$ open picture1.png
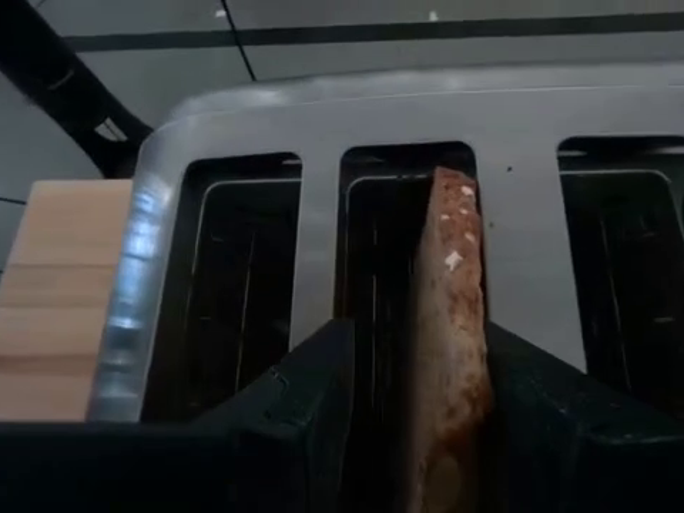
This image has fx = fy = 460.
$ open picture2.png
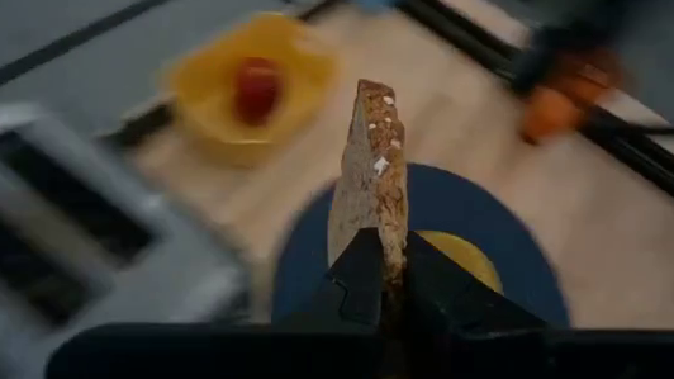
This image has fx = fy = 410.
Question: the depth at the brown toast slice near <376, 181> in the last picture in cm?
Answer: 9.9

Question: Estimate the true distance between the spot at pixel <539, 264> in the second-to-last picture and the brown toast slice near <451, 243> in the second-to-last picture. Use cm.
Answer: 2.5

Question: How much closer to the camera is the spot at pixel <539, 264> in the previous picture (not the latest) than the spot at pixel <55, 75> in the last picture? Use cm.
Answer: 143.9

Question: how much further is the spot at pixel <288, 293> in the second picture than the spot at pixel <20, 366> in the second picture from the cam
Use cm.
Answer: 23.5

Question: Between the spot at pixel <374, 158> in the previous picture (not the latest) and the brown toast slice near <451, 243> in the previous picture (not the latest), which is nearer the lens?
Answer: brown toast slice near <451, 243> in the previous picture (not the latest)

